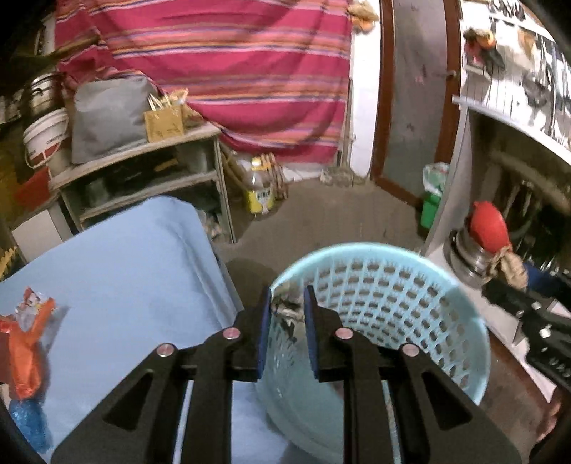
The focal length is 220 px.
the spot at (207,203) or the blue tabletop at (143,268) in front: blue tabletop at (143,268)
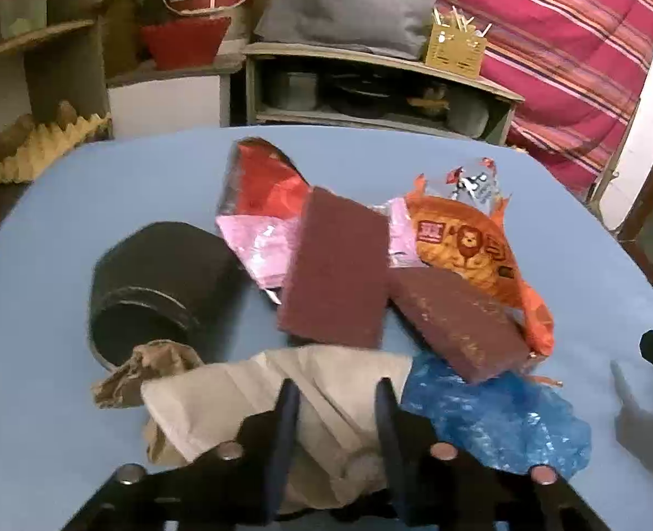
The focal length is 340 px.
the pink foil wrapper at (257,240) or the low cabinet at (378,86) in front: pink foil wrapper
